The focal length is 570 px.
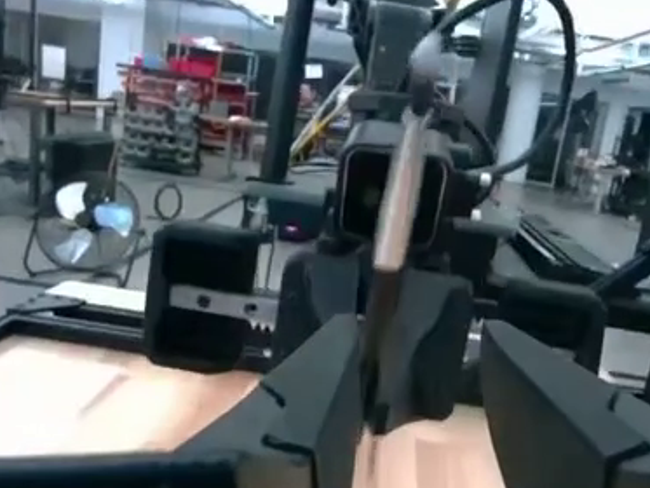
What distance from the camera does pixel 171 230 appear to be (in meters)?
0.237

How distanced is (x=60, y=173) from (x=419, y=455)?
12.850 feet

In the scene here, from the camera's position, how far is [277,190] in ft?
3.158

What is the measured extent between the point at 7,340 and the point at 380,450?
16.58 inches

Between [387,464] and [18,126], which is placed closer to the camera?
[387,464]

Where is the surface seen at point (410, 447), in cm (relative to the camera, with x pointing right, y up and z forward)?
(8.0, -18.9, 52.0)

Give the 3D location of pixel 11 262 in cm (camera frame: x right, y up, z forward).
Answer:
(-171.0, -10.1, 324.5)

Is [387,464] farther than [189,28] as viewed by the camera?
No

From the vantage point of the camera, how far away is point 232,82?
5.244 m

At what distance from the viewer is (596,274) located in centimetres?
85.3

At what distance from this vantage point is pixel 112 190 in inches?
131.61

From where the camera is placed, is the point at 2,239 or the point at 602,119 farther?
the point at 602,119

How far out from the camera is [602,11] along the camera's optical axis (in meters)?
4.254

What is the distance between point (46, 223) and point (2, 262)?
30.5 centimetres

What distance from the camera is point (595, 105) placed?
4.280m

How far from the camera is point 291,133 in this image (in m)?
1.002

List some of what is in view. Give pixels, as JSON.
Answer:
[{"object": "brush", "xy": [403, 211]}]

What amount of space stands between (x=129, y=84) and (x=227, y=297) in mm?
5395
